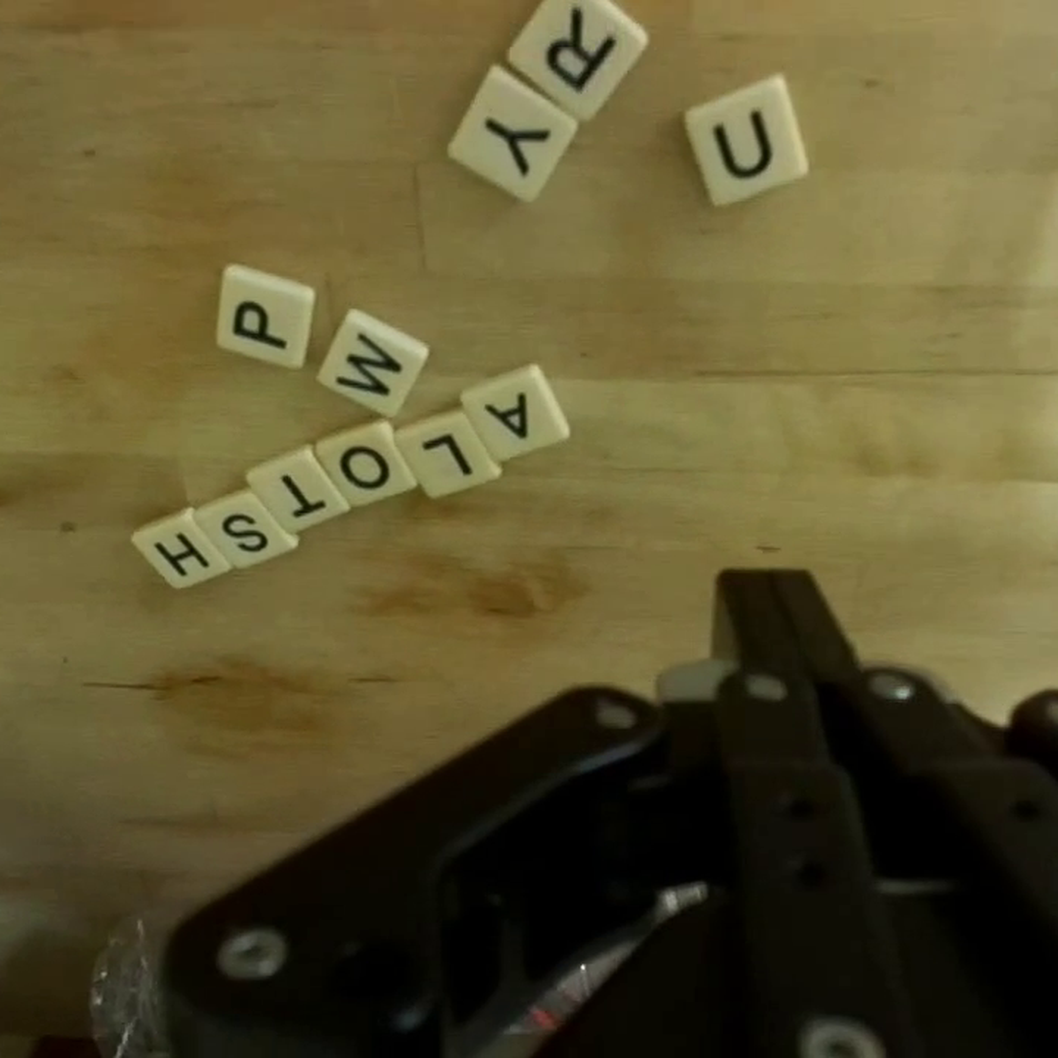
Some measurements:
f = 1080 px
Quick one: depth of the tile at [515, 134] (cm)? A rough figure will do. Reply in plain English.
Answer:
The camera sees the tile at [515, 134] at a depth of 20 centimeters.
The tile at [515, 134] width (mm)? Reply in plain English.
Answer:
The span of the tile at [515, 134] from edge to edge is 19 millimeters.
